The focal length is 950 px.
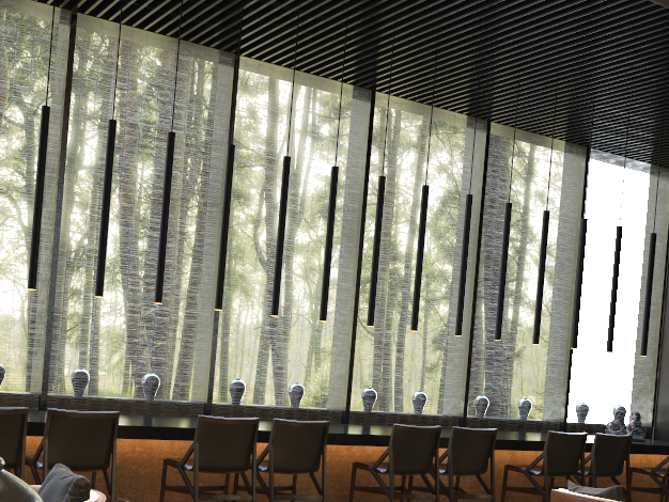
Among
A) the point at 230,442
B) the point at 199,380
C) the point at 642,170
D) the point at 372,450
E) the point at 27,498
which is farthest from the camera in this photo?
the point at 642,170

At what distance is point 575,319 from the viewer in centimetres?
926

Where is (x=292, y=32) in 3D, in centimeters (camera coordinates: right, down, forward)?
(-36, -180, 817)

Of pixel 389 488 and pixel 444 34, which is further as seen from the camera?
pixel 444 34

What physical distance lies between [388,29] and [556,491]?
4070 mm

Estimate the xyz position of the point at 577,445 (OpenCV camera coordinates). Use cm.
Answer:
(209, 167, 808)

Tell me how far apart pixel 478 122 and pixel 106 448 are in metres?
6.00

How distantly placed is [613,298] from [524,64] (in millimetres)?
2597

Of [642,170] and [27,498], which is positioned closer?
[27,498]

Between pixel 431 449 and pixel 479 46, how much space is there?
10.9 ft

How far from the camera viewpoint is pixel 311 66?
8.92m

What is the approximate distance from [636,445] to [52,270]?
18.6ft

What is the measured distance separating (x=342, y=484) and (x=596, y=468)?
91.0 inches

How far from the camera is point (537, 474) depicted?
26.1ft

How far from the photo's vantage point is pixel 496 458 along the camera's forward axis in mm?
8588

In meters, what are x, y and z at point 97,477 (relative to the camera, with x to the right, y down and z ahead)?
(-1.69, 1.61, 6.55)

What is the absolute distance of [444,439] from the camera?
784 centimetres

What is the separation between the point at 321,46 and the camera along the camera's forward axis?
8354 mm

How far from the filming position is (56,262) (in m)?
7.71

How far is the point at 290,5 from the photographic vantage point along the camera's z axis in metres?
7.59

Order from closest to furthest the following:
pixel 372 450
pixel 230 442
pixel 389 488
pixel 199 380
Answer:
pixel 230 442 < pixel 389 488 < pixel 372 450 < pixel 199 380

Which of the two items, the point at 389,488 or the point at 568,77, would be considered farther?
the point at 568,77

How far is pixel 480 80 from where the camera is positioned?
8.98 m
